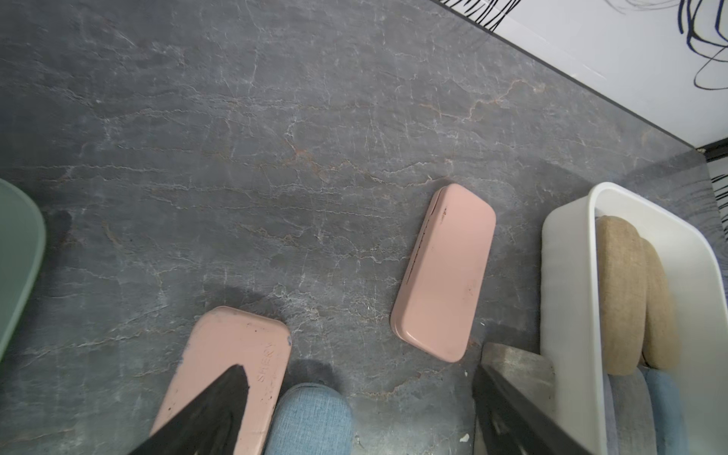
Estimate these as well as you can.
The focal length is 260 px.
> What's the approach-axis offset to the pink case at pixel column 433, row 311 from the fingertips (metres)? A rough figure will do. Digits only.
0.11
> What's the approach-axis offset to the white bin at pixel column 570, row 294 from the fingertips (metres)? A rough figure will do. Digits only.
0.15
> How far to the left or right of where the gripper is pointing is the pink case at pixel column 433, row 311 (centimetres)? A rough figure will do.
right 7
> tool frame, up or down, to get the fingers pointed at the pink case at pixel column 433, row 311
down
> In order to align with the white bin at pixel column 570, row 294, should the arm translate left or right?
right
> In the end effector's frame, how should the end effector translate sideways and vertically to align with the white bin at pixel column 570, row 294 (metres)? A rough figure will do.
right 0.22, down 0.09
